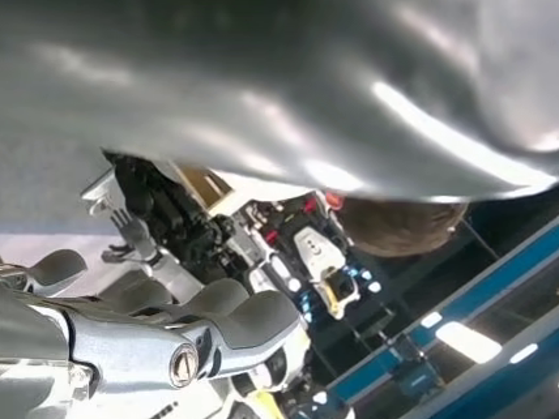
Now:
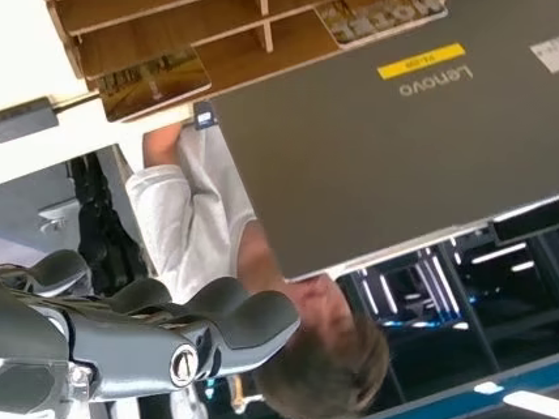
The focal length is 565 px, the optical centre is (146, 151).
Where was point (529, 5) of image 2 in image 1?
out of view
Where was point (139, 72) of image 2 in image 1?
out of view
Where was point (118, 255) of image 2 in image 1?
[165, 199]
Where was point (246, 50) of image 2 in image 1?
out of view
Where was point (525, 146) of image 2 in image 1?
out of view
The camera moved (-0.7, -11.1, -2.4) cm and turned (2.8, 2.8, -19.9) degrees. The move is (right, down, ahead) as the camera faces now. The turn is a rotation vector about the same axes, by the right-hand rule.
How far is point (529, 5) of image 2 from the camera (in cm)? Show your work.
Match in image 1: out of view, so can't triangulate
Depth: about 46.1 cm
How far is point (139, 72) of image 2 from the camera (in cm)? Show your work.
Match in image 1: out of view, so can't triangulate
Depth: about 28.3 cm
